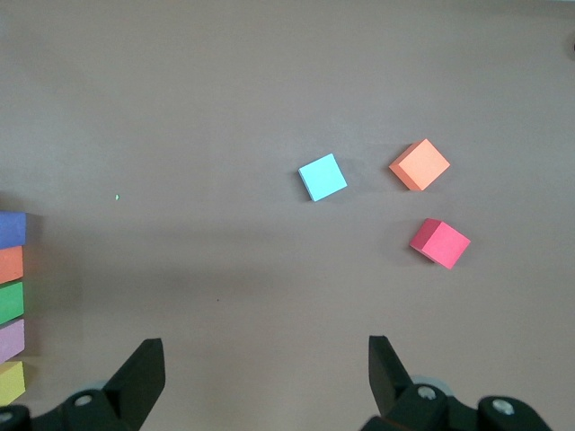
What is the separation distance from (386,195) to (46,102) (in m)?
0.629

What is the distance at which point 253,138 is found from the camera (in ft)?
2.029

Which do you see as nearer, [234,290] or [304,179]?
[304,179]

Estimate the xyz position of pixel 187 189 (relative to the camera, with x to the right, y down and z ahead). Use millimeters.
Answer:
(-184, -49, 626)

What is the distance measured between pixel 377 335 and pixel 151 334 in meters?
0.425

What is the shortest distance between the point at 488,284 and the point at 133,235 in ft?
2.173

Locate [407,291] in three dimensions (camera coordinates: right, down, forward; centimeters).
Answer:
(21.9, 13.8, 64.4)

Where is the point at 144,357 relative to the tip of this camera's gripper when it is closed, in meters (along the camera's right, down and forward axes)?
(-0.044, -0.007, -0.034)

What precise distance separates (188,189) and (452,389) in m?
0.626

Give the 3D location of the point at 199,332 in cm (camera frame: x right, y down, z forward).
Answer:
(-17.0, 21.7, 64.9)

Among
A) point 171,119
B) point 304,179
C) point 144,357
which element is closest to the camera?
point 144,357

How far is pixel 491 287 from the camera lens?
64.5 cm

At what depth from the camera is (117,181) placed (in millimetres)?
623

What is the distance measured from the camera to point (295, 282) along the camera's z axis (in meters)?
0.641

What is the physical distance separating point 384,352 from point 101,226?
62.8 cm

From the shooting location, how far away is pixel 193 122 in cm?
61.5

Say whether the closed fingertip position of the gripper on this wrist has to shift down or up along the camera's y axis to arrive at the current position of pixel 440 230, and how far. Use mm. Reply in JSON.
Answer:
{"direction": "up", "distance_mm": 37}

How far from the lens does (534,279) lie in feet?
2.112

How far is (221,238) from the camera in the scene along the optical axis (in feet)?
2.078

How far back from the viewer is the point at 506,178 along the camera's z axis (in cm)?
62.7

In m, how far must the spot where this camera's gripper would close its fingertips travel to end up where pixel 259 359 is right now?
0.535

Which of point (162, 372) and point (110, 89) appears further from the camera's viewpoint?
point (110, 89)

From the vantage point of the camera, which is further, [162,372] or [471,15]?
[471,15]

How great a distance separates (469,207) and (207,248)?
1.590 ft

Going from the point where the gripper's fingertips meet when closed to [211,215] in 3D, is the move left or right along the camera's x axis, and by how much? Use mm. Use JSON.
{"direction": "left", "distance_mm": 131}

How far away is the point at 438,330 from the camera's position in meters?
0.652

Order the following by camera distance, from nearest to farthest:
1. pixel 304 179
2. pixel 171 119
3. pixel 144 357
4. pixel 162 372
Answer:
pixel 144 357 < pixel 162 372 < pixel 304 179 < pixel 171 119
